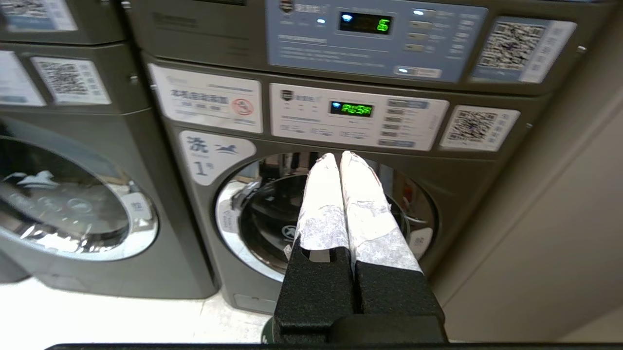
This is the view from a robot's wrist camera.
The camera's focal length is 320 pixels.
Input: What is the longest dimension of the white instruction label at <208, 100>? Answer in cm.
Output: 18.7 cm
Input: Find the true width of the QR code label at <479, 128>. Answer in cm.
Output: 10.7 cm
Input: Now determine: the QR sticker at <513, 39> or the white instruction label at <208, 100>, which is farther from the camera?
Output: The white instruction label
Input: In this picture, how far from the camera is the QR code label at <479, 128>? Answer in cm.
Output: 53.0 cm
